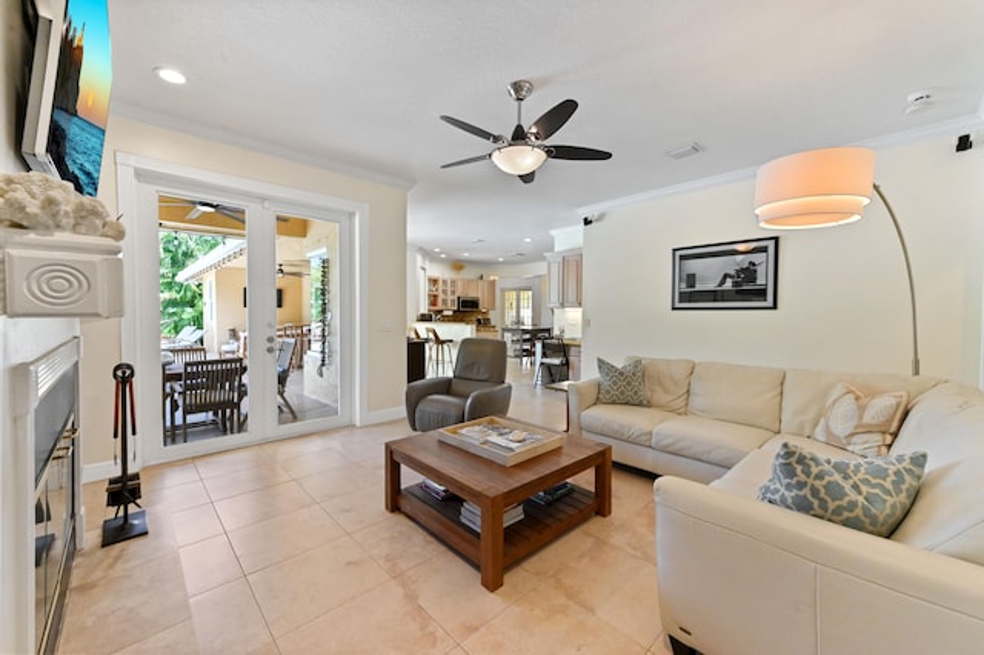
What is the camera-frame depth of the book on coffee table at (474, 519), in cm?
215.1
